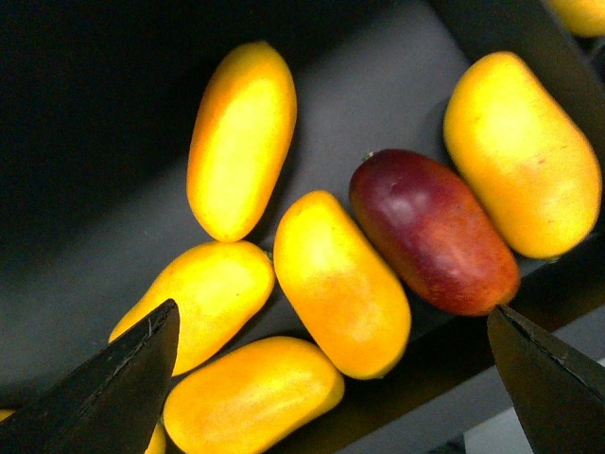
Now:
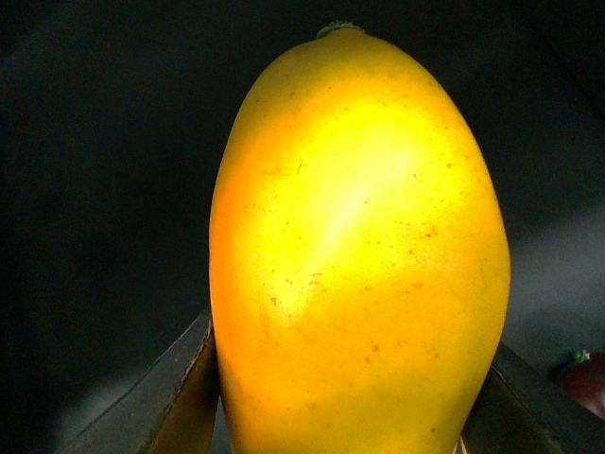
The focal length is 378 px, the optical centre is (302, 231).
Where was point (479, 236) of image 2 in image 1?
moved
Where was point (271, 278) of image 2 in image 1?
moved
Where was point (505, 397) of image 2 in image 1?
on the gripper
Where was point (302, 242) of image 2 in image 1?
moved
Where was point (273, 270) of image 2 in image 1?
moved
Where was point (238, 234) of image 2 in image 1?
moved
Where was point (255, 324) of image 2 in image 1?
moved
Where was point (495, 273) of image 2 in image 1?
moved
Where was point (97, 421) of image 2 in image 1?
on the gripper
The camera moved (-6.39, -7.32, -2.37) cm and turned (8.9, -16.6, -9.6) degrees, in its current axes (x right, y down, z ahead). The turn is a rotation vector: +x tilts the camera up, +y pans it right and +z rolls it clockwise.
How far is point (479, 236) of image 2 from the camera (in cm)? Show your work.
In image 1: it moved, so can't triangulate
Depth by eye ~ 6.3 cm
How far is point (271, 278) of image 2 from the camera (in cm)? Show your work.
In image 1: it moved, so can't triangulate
Depth by eye ~ 6.3 cm
